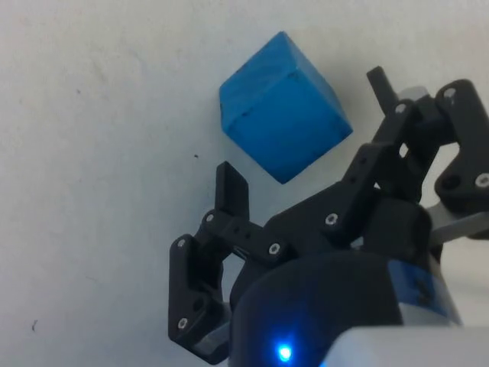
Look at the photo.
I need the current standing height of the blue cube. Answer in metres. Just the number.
0.049

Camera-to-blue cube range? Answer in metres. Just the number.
0.228

